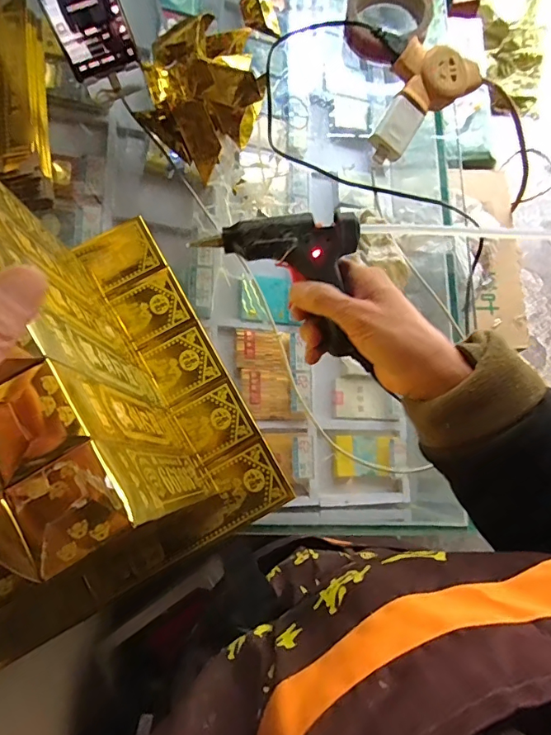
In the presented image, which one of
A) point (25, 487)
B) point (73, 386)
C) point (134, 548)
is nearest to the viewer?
point (25, 487)

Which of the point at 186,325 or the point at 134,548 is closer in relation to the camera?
the point at 134,548

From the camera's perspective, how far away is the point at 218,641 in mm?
384

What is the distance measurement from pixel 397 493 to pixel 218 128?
20.52 inches

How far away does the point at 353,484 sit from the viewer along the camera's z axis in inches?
24.99

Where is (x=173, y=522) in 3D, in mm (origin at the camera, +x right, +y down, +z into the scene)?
(-92, 140, 419)

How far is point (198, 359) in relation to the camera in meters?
0.447

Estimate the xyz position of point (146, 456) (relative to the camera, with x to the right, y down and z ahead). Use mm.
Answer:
(-75, 52, 268)

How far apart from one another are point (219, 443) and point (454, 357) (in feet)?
0.736

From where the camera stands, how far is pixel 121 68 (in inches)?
20.23

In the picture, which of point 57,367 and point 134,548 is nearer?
point 57,367

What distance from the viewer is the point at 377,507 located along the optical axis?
0.637m

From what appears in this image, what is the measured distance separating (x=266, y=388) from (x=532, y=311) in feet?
3.474

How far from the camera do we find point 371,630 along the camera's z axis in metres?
0.221

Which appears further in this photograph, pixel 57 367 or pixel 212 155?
pixel 212 155

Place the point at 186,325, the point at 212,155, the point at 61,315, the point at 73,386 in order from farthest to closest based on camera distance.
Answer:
the point at 212,155, the point at 186,325, the point at 61,315, the point at 73,386

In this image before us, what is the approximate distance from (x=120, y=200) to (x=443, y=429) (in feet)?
1.676

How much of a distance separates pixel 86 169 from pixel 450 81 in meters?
0.440

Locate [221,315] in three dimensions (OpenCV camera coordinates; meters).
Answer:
(-0.072, -0.070, 0.614)

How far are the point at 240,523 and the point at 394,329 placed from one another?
23.0cm

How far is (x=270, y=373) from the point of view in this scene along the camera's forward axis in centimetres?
61.9

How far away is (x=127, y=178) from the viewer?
62.1cm

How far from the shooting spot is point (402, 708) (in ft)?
0.553
